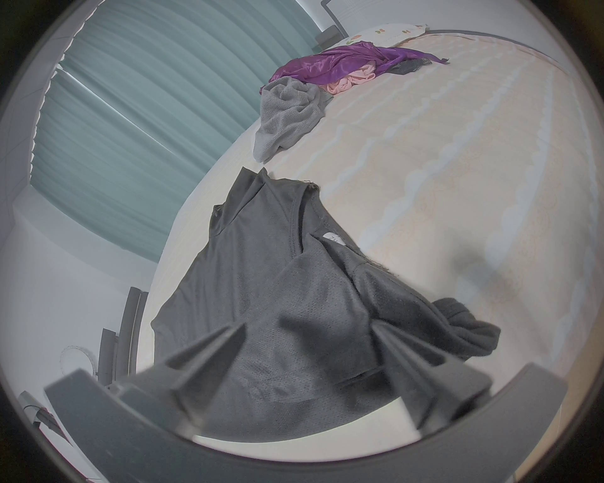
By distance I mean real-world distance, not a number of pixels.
* **distance the point at [293, 154] to the point at [264, 166]:** 9 cm.
* **distance camera to the point at [379, 98]:** 21 cm.
* **depth at the point at [450, 240]:** 9 cm.
* **sensor-to-point at [264, 166] distance:** 33 cm.
* **the point at [293, 154] z-depth:** 27 cm.
* **distance from camera to the point at [378, 183]:** 14 cm.
